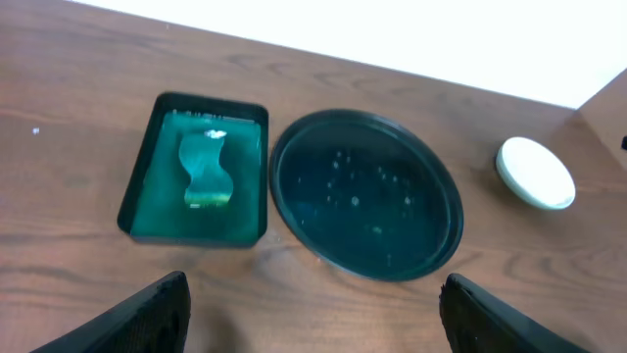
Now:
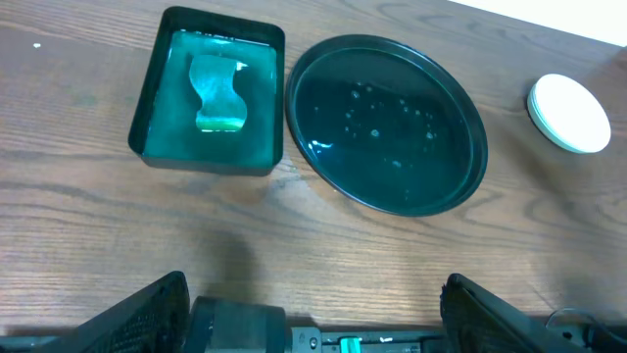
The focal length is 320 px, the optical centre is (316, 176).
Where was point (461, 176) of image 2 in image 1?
[440, 239]
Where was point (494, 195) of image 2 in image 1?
[472, 255]
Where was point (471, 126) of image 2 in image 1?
[446, 190]
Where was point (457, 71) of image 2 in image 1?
[429, 137]
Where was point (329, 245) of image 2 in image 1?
[314, 316]
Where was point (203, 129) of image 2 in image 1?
[191, 205]
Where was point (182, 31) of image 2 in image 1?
[174, 112]
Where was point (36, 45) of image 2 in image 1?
[35, 130]
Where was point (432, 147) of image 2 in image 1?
[410, 212]
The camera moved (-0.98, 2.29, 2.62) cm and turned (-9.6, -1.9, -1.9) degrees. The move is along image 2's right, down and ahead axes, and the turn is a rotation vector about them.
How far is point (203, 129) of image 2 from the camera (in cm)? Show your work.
Same point in image 1: (191, 205)
Lens distortion: small
Corrected for the turn = (191, 205) rotated by (9.6, 1.9, 1.9) degrees = (203, 147)
Shift in y = 147 - 129 = 18 px
Pixels from centre = 147 - 176 = -29 px
Depth = (focal length * move down - pixels from centre * move ahead) / shift = (320 * 2.29 - (-29) * 2.62) / 18 = (732.8 - (-75.98)) / 18 = 808.78 / 18 = 44.9 cm
